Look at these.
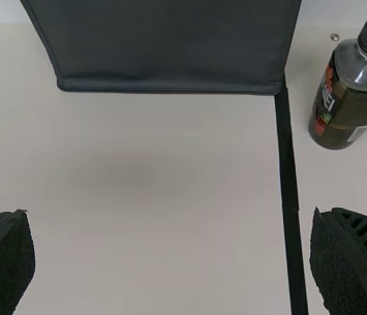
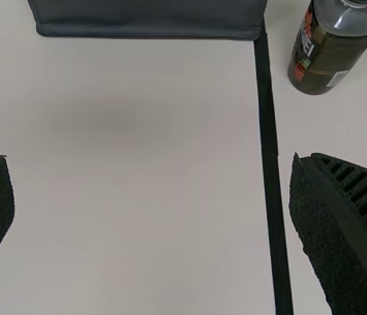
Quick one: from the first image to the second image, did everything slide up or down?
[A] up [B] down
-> A
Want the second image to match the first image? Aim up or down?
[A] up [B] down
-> A
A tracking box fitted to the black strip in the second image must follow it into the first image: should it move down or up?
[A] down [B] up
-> A
